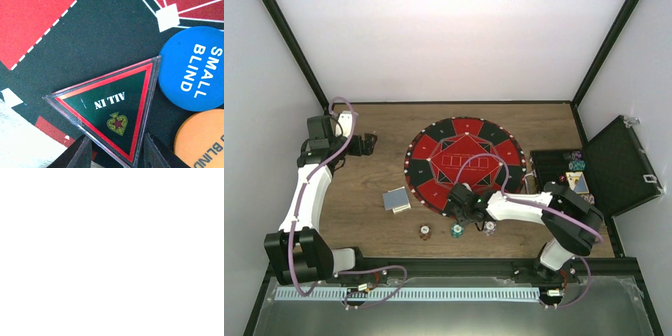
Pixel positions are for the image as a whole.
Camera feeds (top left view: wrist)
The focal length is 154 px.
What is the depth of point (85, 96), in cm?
8.9
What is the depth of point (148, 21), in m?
0.090
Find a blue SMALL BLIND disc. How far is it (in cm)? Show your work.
Position in the image: (200, 68)
Edges: (199, 26), (199, 111)
Apparent size = 111 - 26 = 85 px
Actual size ≈ 4.9 cm
Depth = focal length · actual size / apparent size = 154 · 4.9 / 85 = 8.9 cm
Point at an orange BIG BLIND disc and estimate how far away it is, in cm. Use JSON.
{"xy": [210, 145], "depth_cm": 9.2}
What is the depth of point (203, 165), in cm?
9.3
